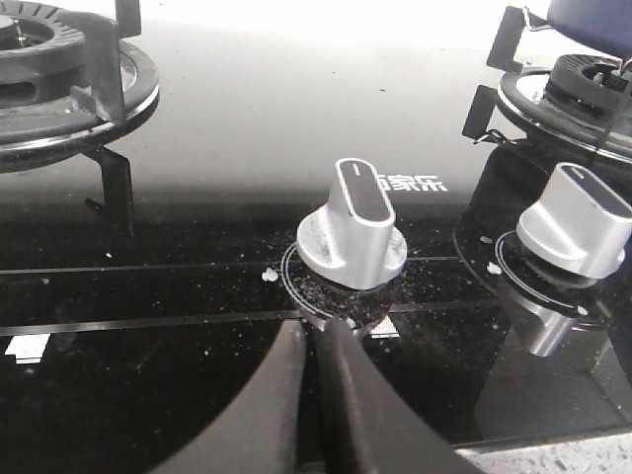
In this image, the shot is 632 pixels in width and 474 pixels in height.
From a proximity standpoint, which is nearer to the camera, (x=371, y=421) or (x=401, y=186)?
(x=371, y=421)

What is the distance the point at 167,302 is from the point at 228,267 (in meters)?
0.028

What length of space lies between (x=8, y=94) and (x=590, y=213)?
28.7 cm

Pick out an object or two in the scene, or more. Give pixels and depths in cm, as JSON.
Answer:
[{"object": "silver knob", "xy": [355, 227], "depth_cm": 16.4}]

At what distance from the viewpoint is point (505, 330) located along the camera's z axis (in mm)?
182

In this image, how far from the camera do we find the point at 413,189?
262mm

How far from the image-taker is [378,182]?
18.2 centimetres

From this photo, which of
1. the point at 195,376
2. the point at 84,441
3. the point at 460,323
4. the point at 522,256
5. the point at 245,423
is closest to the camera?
the point at 245,423

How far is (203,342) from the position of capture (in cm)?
16.0

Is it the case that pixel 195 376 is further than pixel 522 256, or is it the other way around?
pixel 522 256

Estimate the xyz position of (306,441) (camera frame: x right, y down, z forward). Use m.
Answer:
(-0.003, 0.063, 0.138)

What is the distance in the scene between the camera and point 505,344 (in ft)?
0.580

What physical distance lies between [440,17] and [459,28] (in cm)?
2.7

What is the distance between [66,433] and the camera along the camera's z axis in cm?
13.0

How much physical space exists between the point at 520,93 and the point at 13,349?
1.210 feet

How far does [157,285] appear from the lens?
17.9 centimetres

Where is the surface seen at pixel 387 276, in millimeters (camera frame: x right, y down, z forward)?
(26, 21, 177)

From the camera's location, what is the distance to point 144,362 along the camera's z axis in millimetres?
151
